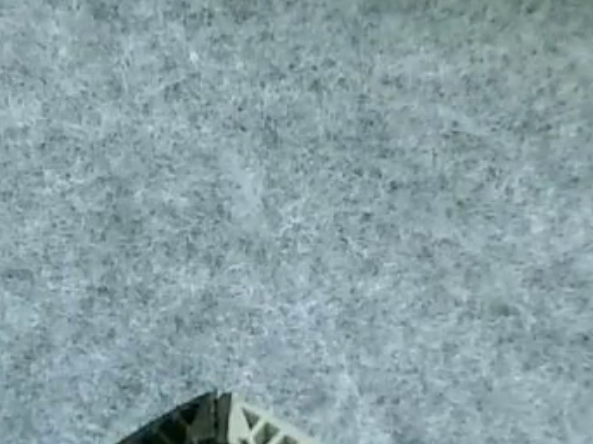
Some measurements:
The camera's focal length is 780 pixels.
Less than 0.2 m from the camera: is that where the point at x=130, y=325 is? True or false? True.
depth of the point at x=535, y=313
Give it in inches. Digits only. 4.9
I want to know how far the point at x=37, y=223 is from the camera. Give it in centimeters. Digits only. 12.4
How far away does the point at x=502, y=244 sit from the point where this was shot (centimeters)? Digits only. 12.7
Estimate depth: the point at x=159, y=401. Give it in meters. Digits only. 0.121
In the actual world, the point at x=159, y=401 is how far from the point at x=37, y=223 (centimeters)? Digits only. 3.5
